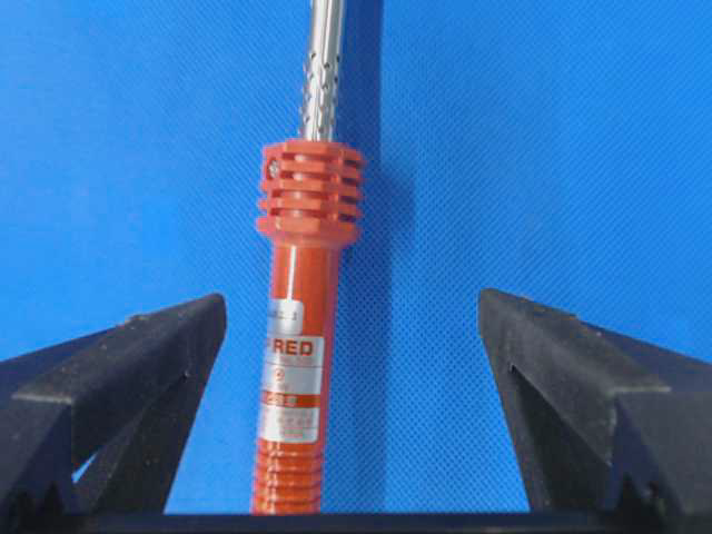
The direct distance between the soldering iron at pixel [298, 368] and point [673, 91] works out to 5 inches.
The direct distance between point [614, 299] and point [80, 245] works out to 6 inches.
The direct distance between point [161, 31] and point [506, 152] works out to 4 inches.
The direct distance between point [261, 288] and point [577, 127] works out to 4 inches.
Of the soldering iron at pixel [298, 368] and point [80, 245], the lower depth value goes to the soldering iron at pixel [298, 368].
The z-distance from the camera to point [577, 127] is 7 inches.
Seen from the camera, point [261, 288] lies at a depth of 8 inches.
